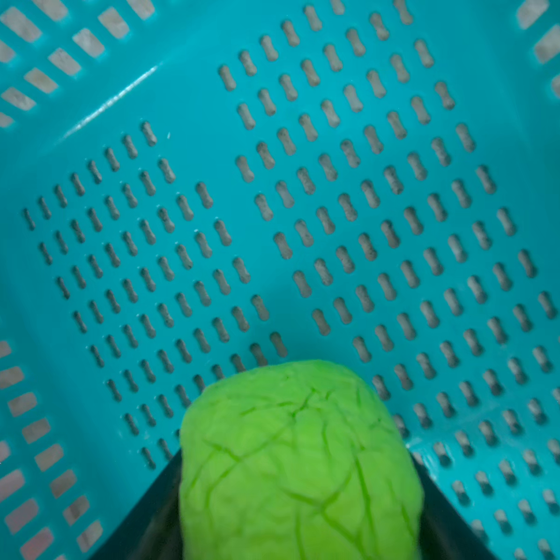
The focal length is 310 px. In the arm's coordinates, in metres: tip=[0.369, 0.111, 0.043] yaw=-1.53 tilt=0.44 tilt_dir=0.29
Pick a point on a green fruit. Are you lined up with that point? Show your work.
Green fruit: pixel (300, 483)
Where the gripper would land: (313, 416)
Gap right in the picture ≈ 0.004 m
Gap up in the picture ≈ 0.015 m (measured parallel to the ground, though from here the point appears below the landing spot)
Picture right, in the arm's axes = (cos(yaw), sin(yaw)) = (cos(-1.53), sin(-1.53)) = (0.041, -0.999)
Picture up, in the arm's axes = (-sin(yaw), cos(yaw)) = (0.999, 0.041)
Move = gap right * picture right + gap up * picture up = 0.004 * (0.041, -0.999) + 0.015 * (0.999, 0.041) = (0.015, -0.003) m
Target = tip + move = (0.369, 0.111) + (0.015, -0.003) = (0.384, 0.108) m
Length of the move = sqrt(0.015^2 + (-0.003)^2) = 0.015 m
Lined up (within 0.02 m)? 0.015 < 0.02, so yes
